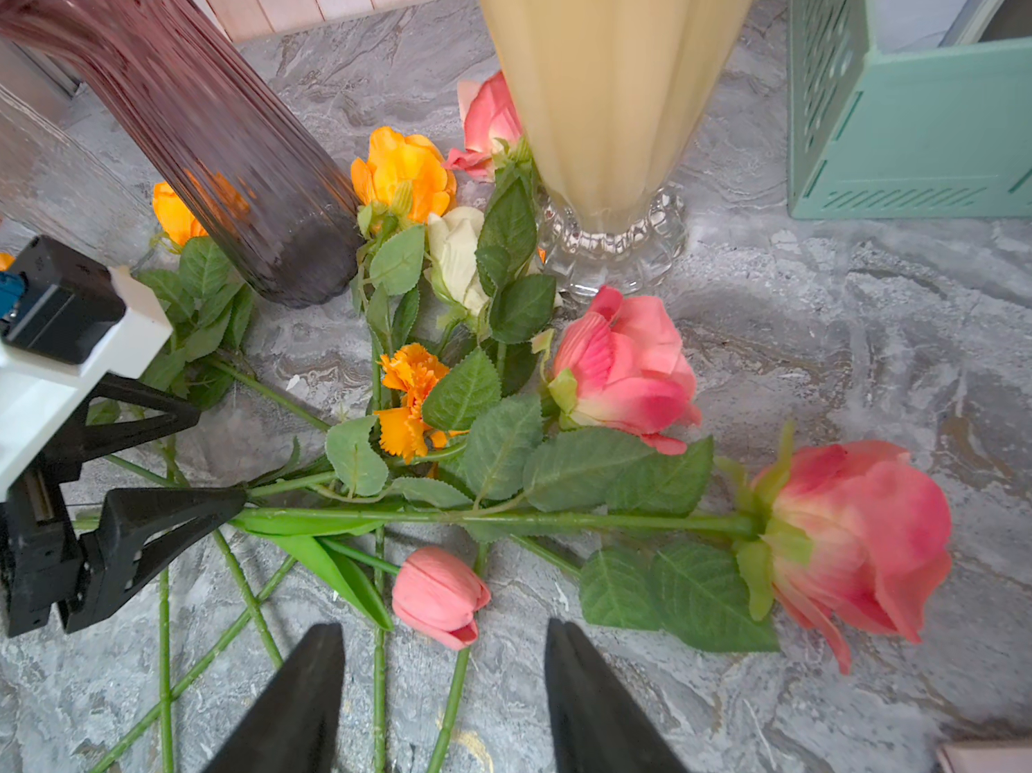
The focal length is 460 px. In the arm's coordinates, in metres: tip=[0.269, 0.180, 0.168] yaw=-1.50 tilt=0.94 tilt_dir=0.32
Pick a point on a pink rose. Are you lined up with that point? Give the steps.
Pink rose: pixel (623, 380)
Where the gripper would land, going straight down: (551, 627)
Gap right in the image ≈ 0.046 m
Gap up in the image ≈ 0.087 m
Image right, in the arm's axes = (cos(yaw), sin(yaw)) = (cos(-1.50), sin(-1.50)) = (0.071, -0.997)
Image up, in the arm's axes = (-sin(yaw), cos(yaw)) = (0.997, 0.071)
Move = gap right · image right + gap up · image up = 0.046 · (0.071, -0.997) + 0.087 · (0.997, 0.071) = (0.090, -0.040) m
Target = tip + move = (0.269, 0.180) + (0.090, -0.040) = (0.359, 0.140) m
Distance to move = √(0.090² + (-0.040)²) = 0.098 m
Lined up (within 0.02 m)? 0.098 ≥ 0.02, so no
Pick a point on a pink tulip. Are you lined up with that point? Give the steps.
Pink tulip: pixel (439, 593)
Where the gripper would land, going straight down: (551, 627)
Gap right in the image ≈ -0.047 m
Gap up in the image ≈ 0.014 m
Image right, in the arm's axes = (cos(yaw), sin(yaw)) = (cos(-1.50), sin(-1.50)) = (0.071, -0.997)
Image up, in the arm's axes = (-sin(yaw), cos(yaw)) = (0.997, 0.071)
Move = gap right · image right + gap up · image up = -0.047 · (0.071, -0.997) + 0.014 · (0.997, 0.071) = (0.011, 0.048) m
Target = tip + move = (0.269, 0.180) + (0.011, 0.048) = (0.280, 0.228) m
Distance to move = √(0.011² + 0.048²) = 0.049 m
Lined up (within 0.02 m)? 0.049 ≥ 0.02, so no
